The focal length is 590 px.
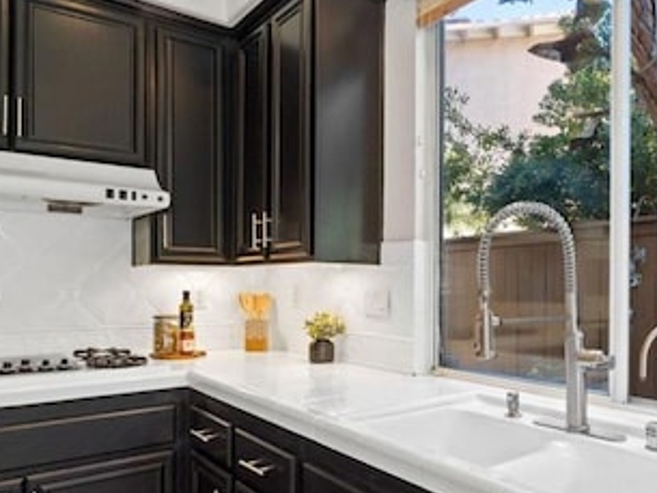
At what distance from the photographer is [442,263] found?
2.19m

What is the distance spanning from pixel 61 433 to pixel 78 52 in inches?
56.6

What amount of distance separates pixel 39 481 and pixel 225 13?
2.01 metres

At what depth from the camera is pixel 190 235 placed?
266 cm

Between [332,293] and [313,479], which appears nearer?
[313,479]

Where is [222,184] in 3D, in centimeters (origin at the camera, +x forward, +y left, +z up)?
(274, 46, 28)

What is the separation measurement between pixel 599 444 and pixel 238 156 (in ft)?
6.46

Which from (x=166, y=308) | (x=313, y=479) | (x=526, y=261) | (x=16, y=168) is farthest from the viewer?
(x=166, y=308)

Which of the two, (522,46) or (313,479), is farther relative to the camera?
(522,46)

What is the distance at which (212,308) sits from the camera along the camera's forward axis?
302 centimetres

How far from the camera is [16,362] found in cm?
240

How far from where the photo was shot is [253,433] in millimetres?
1829

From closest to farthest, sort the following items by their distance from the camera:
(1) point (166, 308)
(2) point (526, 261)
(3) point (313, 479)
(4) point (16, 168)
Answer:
(3) point (313, 479)
(2) point (526, 261)
(4) point (16, 168)
(1) point (166, 308)

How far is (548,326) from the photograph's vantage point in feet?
5.81

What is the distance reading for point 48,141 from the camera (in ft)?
7.81

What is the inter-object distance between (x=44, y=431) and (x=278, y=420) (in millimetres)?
874

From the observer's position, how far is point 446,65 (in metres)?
2.21

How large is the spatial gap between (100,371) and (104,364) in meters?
0.12

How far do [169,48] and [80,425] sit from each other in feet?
5.14

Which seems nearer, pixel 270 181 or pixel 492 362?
pixel 492 362

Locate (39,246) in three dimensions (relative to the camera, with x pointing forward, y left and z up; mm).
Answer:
(2657, 1194, -7)

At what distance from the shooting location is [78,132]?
2443mm

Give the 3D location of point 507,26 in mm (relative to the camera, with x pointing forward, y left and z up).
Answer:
(1982, -624, 753)
